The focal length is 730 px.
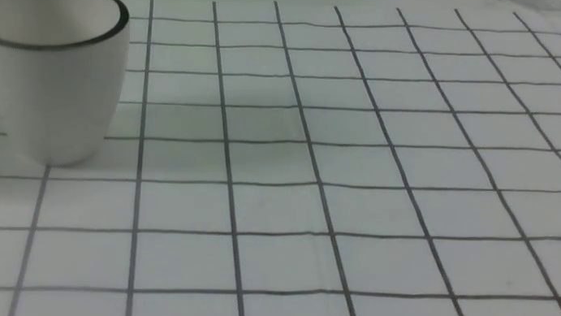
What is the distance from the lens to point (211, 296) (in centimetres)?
32.2

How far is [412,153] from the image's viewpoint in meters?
0.435

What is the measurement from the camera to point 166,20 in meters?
0.547

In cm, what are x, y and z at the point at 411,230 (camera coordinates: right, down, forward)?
(6.6, 3.7, 37.7)

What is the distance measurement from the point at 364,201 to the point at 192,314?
124 mm

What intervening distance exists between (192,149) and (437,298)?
159mm

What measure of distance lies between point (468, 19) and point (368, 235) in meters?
0.296

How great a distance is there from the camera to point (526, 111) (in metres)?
0.491

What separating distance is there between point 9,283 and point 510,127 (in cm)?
31.5

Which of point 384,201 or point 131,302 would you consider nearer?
point 131,302

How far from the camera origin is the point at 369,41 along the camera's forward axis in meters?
0.554

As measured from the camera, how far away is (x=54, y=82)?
33.7 cm

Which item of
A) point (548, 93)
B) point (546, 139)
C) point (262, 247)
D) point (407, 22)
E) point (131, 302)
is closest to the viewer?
point (131, 302)

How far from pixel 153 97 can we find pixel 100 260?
150 millimetres

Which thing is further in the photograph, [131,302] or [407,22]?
[407,22]

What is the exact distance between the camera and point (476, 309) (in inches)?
13.19

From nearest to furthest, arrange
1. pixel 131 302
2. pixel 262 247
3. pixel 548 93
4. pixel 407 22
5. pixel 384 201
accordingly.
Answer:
pixel 131 302 → pixel 262 247 → pixel 384 201 → pixel 548 93 → pixel 407 22

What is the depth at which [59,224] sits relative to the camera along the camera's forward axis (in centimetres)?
34.9

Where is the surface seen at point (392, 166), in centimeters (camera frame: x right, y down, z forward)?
(6.3, 0.5, 42.2)

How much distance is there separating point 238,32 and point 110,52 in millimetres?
206

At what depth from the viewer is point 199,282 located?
12.94 inches

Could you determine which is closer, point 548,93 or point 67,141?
point 67,141

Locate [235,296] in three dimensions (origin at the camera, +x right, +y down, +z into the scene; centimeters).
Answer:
(-2.0, 6.1, 32.4)
